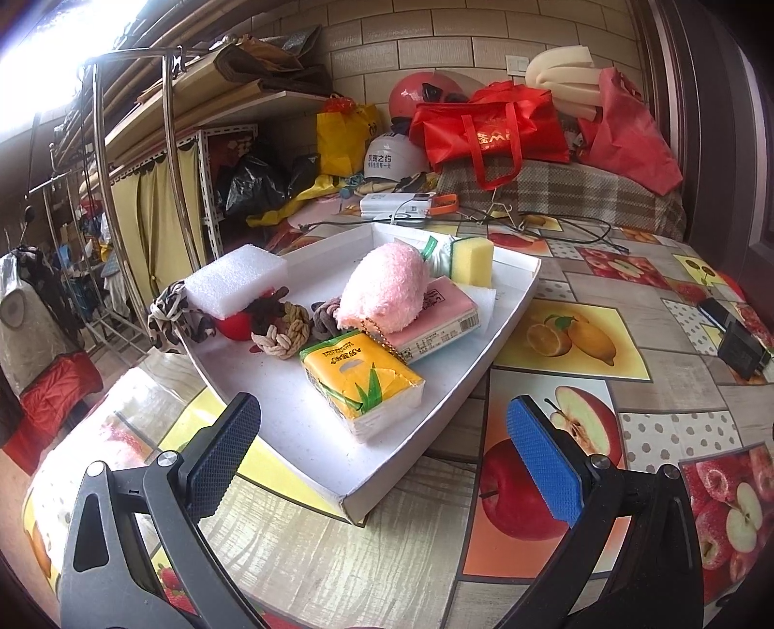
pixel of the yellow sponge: <472, 261>
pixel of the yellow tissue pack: <360, 380>
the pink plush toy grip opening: 2.1 inches.
